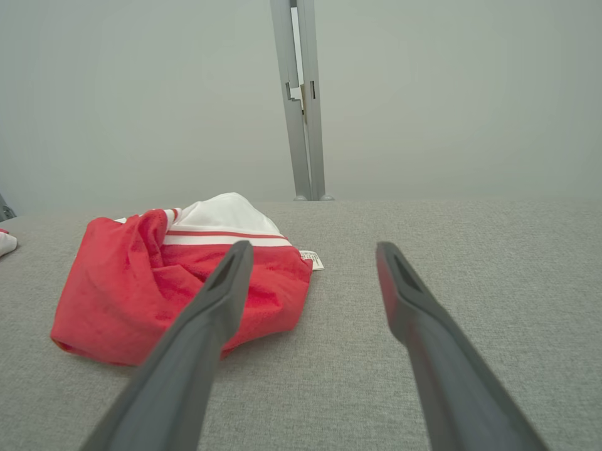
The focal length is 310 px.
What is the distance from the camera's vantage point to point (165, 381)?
0.061m

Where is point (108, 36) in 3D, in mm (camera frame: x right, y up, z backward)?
(-420, 415, -664)

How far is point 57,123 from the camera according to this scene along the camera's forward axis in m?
0.793

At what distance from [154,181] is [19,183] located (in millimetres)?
464

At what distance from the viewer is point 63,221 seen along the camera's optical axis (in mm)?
495

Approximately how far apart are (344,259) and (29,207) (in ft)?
3.633

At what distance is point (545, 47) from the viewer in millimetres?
546

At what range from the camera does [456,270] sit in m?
0.290

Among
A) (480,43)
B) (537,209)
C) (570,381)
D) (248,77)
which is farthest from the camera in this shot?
(248,77)

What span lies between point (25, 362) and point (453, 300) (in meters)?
0.359

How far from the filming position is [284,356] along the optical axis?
229mm

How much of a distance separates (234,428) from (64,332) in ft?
0.461

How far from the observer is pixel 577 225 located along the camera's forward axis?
34.5 centimetres

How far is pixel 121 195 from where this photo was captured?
87.5 centimetres

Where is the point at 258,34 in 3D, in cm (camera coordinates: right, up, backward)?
(-8.5, 38.6, -61.6)

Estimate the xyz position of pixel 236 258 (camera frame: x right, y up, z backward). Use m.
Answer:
(-0.020, -0.010, -0.098)

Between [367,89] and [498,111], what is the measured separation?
0.873 ft

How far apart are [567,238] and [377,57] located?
0.464 metres

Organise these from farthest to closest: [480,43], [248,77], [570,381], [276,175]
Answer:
1. [276,175]
2. [248,77]
3. [480,43]
4. [570,381]

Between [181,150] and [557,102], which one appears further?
[181,150]

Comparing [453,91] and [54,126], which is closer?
[453,91]

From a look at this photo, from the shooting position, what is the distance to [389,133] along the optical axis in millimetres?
668

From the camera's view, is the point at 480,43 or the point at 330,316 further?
the point at 480,43
